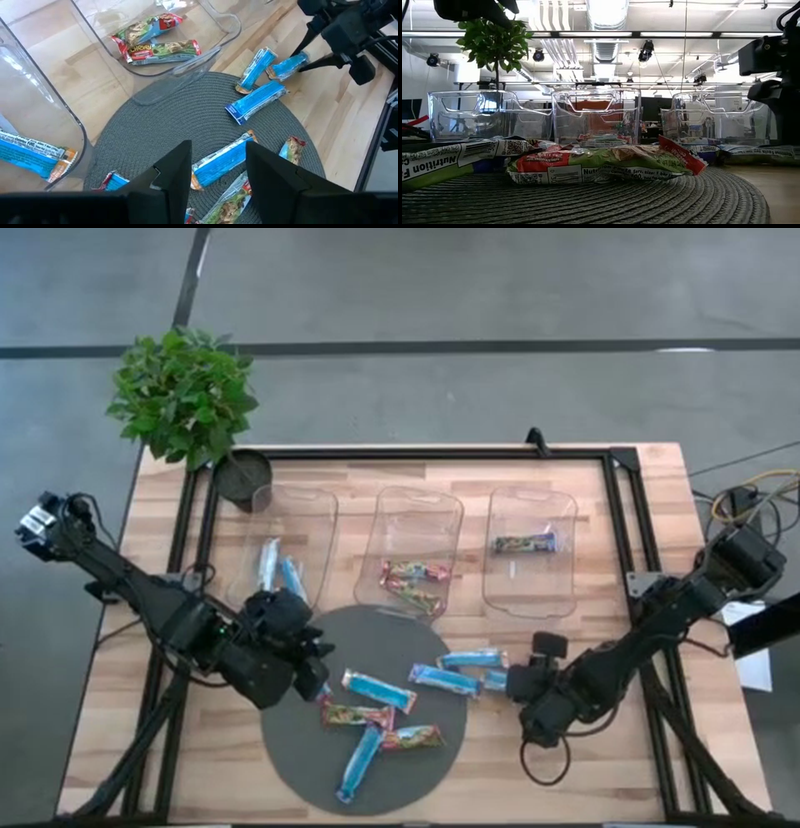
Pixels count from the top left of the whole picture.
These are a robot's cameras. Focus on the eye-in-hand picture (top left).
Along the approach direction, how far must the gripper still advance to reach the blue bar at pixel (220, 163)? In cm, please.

15.2cm or so.

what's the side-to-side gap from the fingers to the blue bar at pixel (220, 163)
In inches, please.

Should be 0.7in right.

